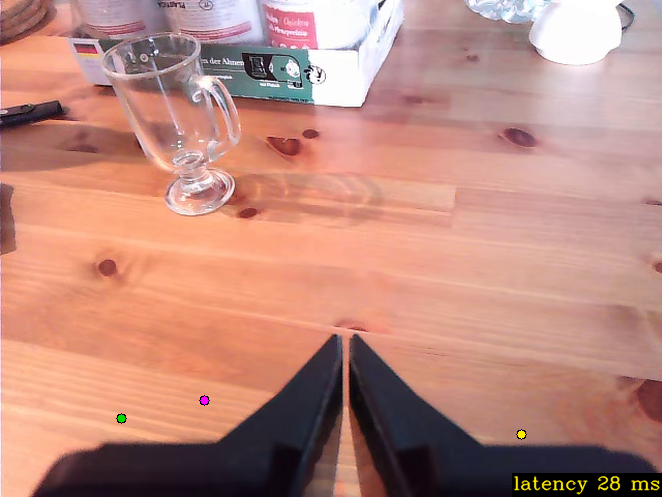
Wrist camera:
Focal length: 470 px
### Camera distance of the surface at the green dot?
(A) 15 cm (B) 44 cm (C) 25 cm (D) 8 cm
C

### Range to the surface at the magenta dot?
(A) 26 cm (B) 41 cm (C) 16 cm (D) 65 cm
A

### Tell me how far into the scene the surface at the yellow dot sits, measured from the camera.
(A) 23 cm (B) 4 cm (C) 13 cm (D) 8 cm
A

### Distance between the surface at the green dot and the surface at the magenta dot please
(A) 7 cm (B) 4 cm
B

